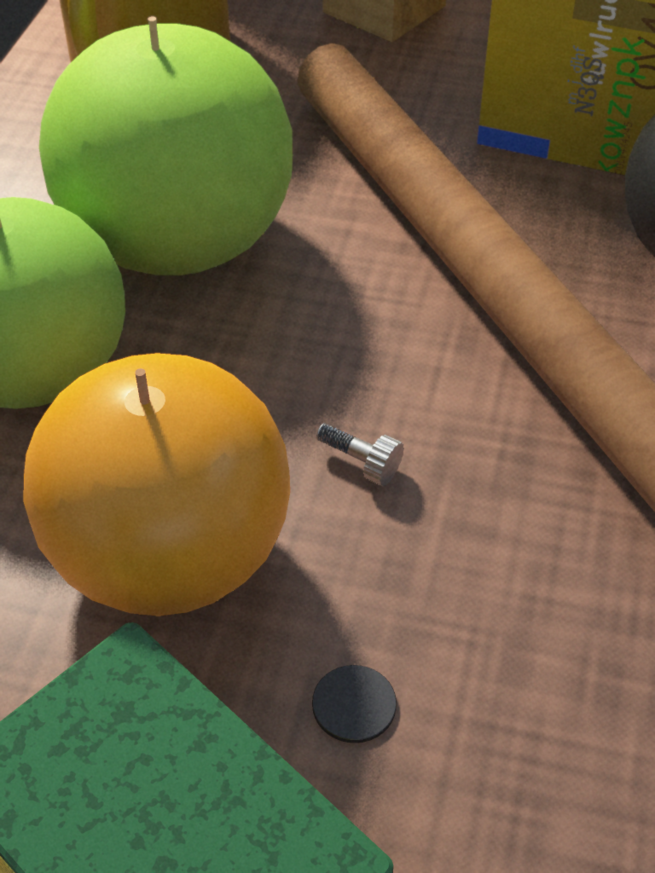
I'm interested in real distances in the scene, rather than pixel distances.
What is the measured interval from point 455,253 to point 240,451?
14.2 cm

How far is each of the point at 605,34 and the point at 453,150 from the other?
75 millimetres

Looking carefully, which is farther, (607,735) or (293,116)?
(293,116)

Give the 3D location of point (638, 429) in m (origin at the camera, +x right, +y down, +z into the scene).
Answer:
(0.089, -0.002, 0.358)

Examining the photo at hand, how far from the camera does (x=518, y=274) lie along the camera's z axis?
40.0cm

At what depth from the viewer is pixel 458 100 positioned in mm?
507

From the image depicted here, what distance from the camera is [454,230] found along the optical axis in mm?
419

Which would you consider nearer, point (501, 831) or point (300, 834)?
point (300, 834)

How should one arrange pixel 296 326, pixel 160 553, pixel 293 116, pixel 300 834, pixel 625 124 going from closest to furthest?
pixel 300 834 < pixel 160 553 < pixel 296 326 < pixel 625 124 < pixel 293 116

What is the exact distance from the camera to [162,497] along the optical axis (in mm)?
300

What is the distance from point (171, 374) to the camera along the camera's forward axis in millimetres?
317

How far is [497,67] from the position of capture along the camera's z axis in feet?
1.506

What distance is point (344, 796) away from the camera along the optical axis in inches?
12.18

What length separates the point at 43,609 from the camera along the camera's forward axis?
1.134ft

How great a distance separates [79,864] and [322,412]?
0.171m

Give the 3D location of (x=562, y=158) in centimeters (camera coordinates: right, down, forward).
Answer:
(9.0, -10.7, 47.7)

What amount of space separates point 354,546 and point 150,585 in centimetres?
7.3
